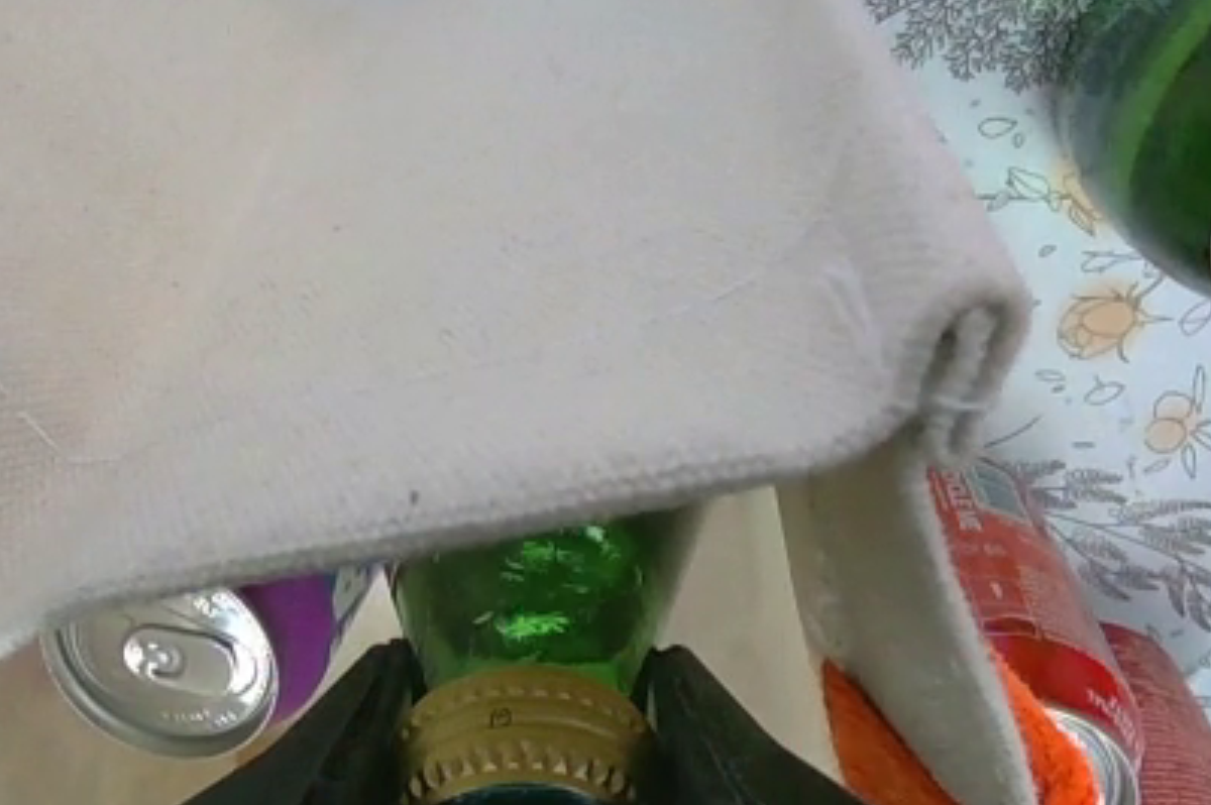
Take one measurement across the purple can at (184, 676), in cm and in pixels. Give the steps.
Physical span ~ 6.0 cm
Endpoints: (64, 694), (331, 655)
Apparent span = sqrt((331 - 64)**2 + (694 - 655)**2) = 270 px
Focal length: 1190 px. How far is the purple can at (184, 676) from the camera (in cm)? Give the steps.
Distance = focal length * physical span / apparent span = 1190 * 6.0 / 270 = 26.4 cm
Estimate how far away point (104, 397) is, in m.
0.104
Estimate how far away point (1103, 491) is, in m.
0.332
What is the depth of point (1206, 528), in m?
0.333
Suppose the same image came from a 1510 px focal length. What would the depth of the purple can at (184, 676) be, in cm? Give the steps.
Distance = focal length * physical span / apparent span = 1510 * 6.0 / 270 = 33.6 cm
